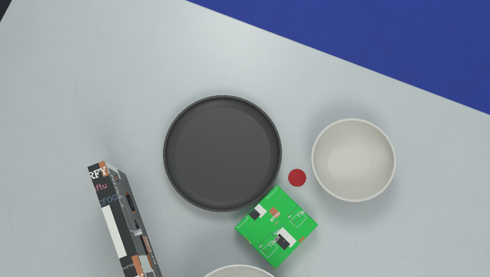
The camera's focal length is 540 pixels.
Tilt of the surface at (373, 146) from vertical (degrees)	51
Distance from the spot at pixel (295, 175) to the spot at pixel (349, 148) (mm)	86
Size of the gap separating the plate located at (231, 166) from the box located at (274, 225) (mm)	3
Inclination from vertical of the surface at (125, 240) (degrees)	90
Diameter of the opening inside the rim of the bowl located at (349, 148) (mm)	108
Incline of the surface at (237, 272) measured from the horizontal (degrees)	0
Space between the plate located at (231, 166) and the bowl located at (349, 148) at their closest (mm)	41
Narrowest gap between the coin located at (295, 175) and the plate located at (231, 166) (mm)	17
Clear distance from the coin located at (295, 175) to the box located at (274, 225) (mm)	17
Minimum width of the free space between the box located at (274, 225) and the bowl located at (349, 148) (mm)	39
